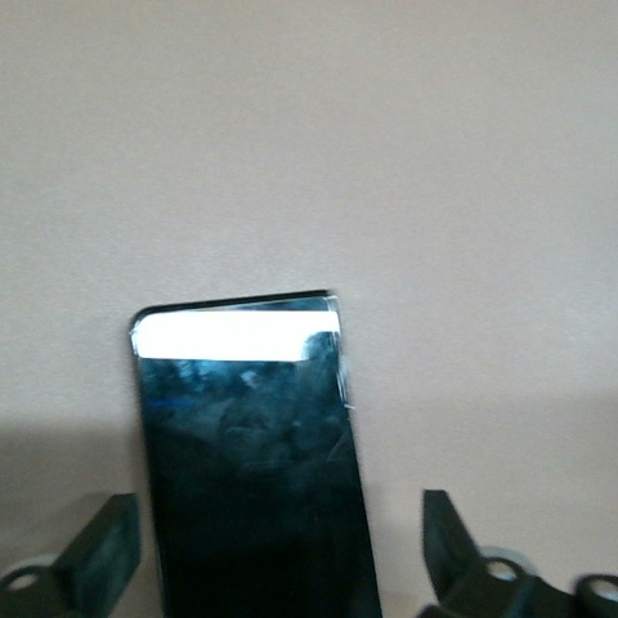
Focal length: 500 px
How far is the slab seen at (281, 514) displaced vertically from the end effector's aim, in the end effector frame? Jog 0.8 cm down.
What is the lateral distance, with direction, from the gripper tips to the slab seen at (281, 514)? For the slab seen at (281, 514): 0.1 cm to the left.
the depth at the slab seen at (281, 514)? The slab seen at (281, 514) sits about 17.2 cm away.
